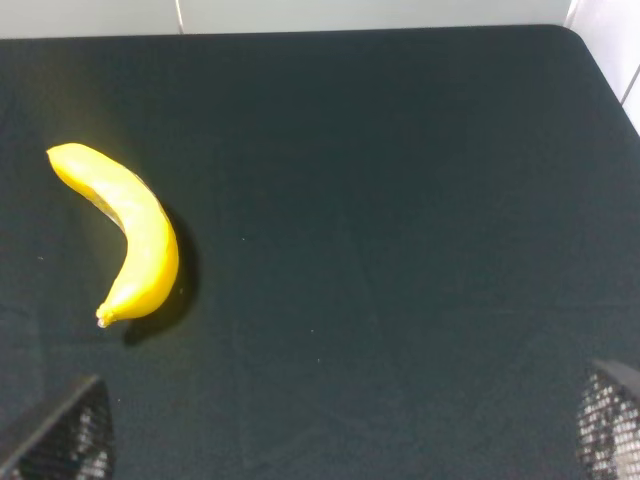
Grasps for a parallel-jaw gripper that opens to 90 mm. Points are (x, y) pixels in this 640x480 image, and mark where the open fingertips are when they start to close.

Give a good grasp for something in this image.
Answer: [[97, 234], [175, 209]]

